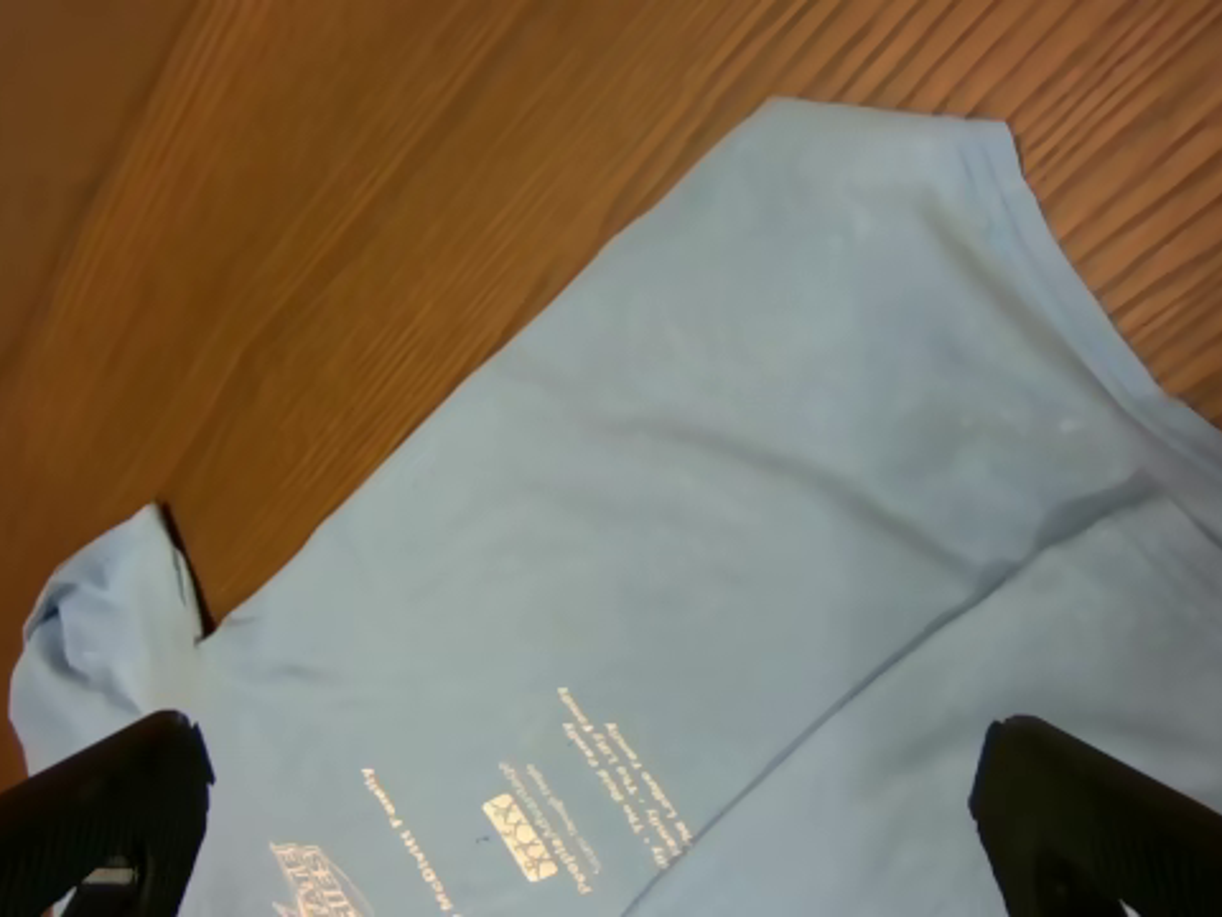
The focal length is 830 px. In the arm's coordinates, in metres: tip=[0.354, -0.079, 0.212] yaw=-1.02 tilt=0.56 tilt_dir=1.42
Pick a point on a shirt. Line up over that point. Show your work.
Shirt: at (805, 510)
Where the gripper would land: (859, 511)
Offset right in the image: about -0.018 m
Offset up in the image: about -0.001 m
Image right, in the arm's axes = (cos(yaw), sin(yaw)) = (cos(-1.02), sin(-1.02)) = (0.523, -0.852)
Image up, in the arm's axes = (-sin(yaw), cos(yaw)) = (0.852, 0.523)
Move = offset right * image right + offset up * image up = -0.018 * (0.523, -0.852) + (-0.001) * (0.852, 0.523) = (-0.010, 0.015) m
Target = tip + move = (0.354, -0.079) + (-0.010, 0.015) = (0.344, -0.064) m
Length of the move = sqrt((-0.010)^2 + 0.015^2) = 0.018 m
Lined up before moving (within 0.02 m)? 0.018 < 0.02, so yes
